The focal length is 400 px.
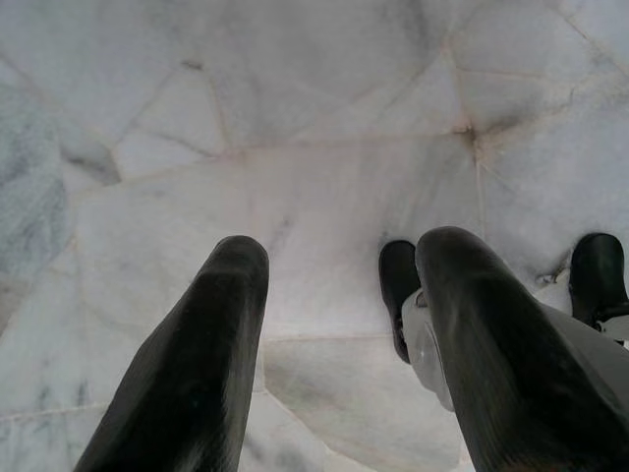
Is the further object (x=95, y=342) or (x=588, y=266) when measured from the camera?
(x=95, y=342)

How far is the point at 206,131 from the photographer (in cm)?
66.3

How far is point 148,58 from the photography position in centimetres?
67.0

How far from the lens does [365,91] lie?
0.639 meters

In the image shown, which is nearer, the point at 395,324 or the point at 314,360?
the point at 395,324

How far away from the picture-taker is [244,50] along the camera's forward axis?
654 mm

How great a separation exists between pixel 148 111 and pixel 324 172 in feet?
1.029

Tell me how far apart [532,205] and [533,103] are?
6.18 inches

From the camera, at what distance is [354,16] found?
638 millimetres

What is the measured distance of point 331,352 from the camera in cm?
66.0

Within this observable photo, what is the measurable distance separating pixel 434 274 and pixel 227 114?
2.059ft

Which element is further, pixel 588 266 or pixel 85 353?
pixel 85 353

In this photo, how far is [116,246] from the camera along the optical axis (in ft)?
2.267

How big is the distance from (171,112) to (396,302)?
0.474 meters

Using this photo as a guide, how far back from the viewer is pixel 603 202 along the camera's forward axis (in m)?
0.611

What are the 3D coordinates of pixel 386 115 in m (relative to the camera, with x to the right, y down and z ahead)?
(0.109, -0.189, 0.637)

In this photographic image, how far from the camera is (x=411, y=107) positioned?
0.634 m

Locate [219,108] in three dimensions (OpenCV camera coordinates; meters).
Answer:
(-0.161, -0.207, 0.660)

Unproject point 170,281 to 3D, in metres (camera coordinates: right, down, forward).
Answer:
(-0.250, 0.079, 0.684)

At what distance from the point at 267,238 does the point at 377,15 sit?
1.301ft

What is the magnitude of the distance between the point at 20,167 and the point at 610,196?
97.3cm
